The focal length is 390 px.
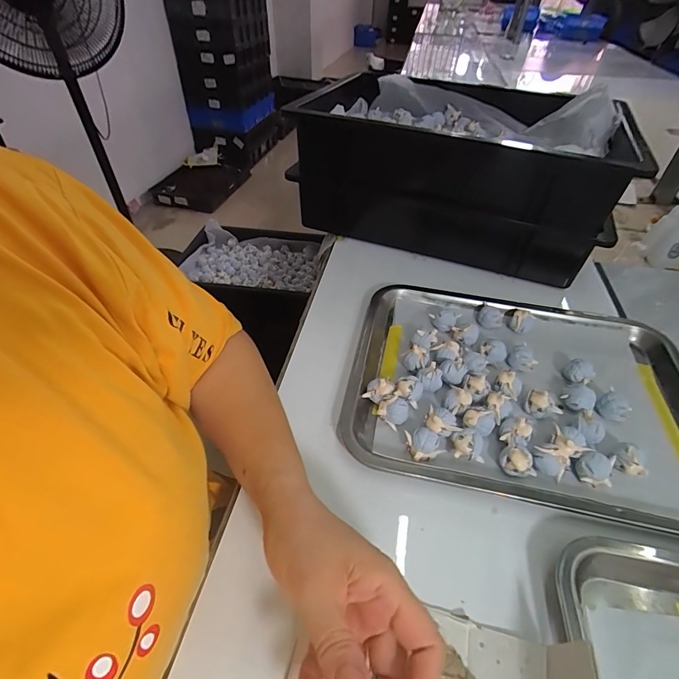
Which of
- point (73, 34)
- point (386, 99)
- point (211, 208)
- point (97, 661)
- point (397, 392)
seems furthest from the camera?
point (211, 208)

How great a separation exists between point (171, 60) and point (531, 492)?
287.2 centimetres

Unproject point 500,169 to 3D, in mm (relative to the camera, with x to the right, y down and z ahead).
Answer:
(192, -204, 465)

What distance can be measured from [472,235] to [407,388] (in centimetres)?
32.6

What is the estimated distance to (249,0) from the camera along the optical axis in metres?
2.188

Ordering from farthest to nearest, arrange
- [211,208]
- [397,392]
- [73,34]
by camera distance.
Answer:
1. [211,208]
2. [73,34]
3. [397,392]

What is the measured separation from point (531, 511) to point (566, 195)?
35.8cm

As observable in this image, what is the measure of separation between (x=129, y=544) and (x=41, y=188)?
6.82 inches

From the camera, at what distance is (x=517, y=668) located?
0.252 meters

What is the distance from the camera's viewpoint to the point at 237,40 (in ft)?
7.121

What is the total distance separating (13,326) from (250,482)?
17.3 cm

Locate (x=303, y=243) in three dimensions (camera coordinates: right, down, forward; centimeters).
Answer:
(-10.6, -28.5, 115.1)

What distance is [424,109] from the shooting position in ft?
2.240

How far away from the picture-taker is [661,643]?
265 mm

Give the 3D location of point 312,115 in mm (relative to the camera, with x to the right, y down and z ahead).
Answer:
(-36, -297, 514)

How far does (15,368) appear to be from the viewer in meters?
0.156

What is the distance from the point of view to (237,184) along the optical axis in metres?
2.539

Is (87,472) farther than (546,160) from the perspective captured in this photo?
No

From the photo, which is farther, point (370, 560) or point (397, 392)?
point (397, 392)

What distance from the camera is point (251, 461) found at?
0.275 meters

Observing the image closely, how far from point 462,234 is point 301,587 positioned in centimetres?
53.4

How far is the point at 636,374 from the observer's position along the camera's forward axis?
442mm

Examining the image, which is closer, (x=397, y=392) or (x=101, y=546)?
(x=101, y=546)
